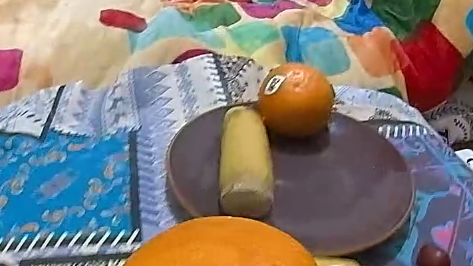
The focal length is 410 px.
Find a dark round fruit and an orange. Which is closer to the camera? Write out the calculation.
Dark round fruit: at (434, 260), depth ≈ 24.9 cm
Orange: at (295, 101), depth ≈ 33.4 cm
Compare the depths: 24.9 < 33.4
Answer: dark round fruit
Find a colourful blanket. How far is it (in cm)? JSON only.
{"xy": [217, 21], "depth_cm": 69.5}
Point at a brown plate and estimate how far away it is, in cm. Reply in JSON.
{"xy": [337, 187], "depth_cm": 31.6}
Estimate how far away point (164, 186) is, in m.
0.314
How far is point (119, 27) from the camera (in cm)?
60.9
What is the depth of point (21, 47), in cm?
54.5
